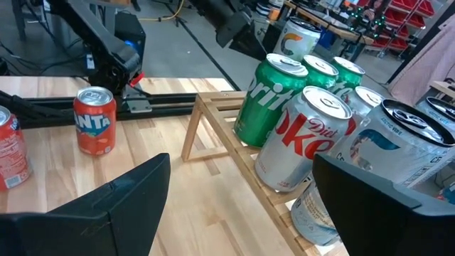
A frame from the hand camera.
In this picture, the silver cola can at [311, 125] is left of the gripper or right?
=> I'd say right.
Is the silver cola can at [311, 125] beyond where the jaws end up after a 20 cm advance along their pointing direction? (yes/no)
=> No
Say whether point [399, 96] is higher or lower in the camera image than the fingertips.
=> Point [399, 96] is higher in the camera image.
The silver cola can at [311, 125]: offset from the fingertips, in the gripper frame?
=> You'd move 7.2 cm right, 2.2 cm down and 11.2 cm forward.
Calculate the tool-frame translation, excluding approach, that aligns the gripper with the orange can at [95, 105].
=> Aligning the claw with the orange can at [95, 105] in the gripper frame takes 22.1 cm left and 4.4 cm down.
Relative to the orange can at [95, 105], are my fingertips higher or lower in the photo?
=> The fingertips are lower in the photo.
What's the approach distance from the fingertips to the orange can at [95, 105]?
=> About 26.2 cm, forward only.
